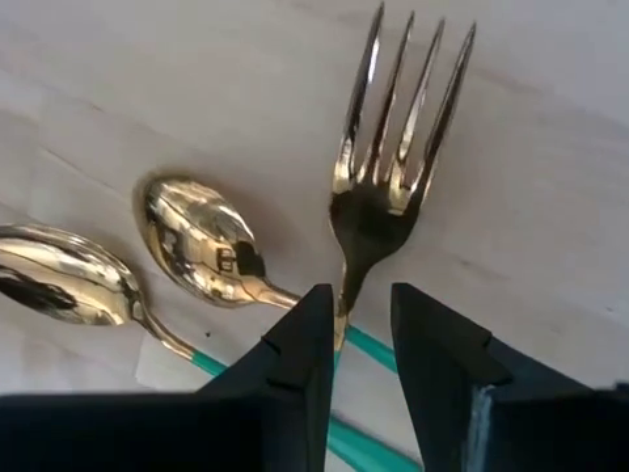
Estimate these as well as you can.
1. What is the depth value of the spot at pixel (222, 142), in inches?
5 in
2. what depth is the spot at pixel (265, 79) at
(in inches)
5 in
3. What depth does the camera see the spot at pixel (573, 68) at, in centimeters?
10 cm
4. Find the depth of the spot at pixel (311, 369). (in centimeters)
7 cm
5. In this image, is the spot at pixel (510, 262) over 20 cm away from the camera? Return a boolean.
false
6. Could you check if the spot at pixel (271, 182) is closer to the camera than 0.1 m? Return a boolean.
false
